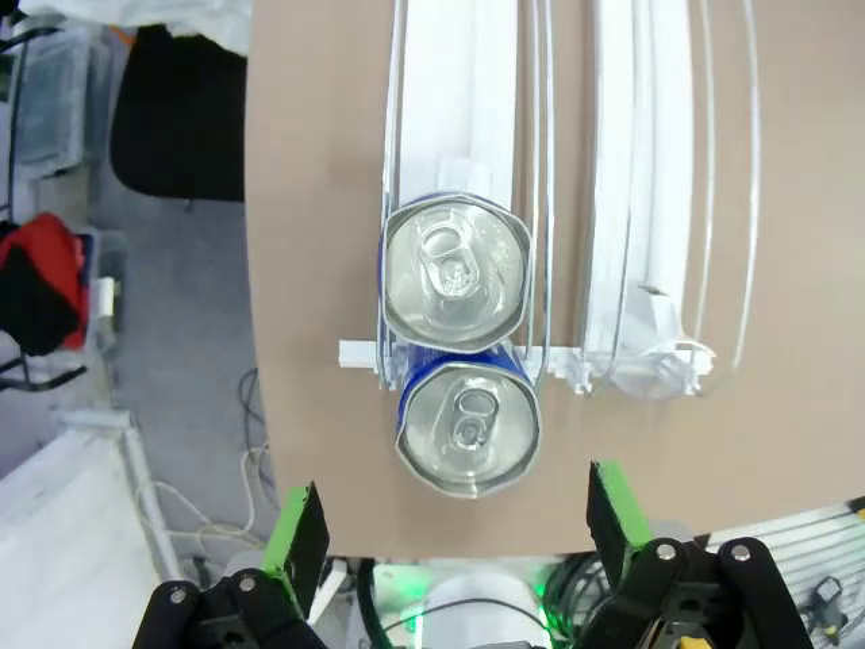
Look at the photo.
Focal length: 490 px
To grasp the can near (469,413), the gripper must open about 4.9 centimetres.
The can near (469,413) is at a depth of 16.5 centimetres.
